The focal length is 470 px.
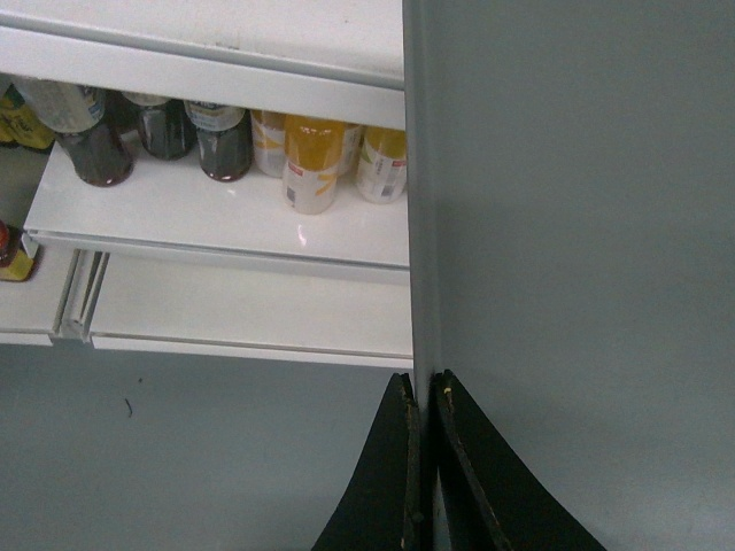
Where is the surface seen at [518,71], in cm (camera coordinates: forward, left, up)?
(13.5, -4.0, 6.2)

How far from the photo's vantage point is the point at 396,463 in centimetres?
7.2

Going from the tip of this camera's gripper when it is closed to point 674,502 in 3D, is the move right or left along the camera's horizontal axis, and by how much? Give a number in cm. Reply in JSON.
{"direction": "right", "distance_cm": 5.8}

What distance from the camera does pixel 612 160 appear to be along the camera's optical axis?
0.434 feet

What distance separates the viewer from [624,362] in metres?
0.115

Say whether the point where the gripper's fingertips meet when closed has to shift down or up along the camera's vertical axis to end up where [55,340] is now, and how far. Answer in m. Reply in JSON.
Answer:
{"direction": "down", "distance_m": 0.071}

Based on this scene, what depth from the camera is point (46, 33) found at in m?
0.265

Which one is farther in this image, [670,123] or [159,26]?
[159,26]

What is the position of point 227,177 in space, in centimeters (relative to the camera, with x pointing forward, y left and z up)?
(57.3, 18.9, 13.3)

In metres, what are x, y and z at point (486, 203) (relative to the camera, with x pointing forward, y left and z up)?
(0.120, -0.027, 0.021)

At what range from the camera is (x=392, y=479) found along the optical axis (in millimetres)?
69

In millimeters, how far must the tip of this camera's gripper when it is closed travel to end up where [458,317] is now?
21

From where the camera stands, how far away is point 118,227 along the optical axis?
1.759 ft

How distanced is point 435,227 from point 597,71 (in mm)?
78

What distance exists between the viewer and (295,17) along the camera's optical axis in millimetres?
297

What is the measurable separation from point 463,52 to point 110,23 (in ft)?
0.797

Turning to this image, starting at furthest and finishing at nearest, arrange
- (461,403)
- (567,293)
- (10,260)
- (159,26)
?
(10,260) > (159,26) > (567,293) > (461,403)

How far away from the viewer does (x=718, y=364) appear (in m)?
0.121

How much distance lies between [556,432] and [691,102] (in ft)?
0.367

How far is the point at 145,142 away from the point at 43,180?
0.429ft

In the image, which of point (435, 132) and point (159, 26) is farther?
point (159, 26)

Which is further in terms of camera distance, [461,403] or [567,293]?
[567,293]

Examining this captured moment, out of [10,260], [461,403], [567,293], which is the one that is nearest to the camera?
[461,403]

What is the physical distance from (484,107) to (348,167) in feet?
1.476

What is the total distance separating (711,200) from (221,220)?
511mm

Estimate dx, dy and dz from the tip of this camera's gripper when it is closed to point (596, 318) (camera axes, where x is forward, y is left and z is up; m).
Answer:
(0.017, -0.046, 0.014)

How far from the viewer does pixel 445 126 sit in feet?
0.412
